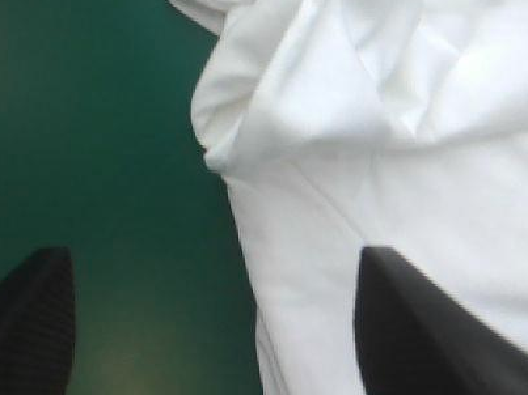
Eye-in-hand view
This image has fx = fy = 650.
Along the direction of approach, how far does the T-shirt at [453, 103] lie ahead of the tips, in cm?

approximately 19.1cm

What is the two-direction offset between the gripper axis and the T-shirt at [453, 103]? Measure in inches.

4.5in to the right / 1.2in down

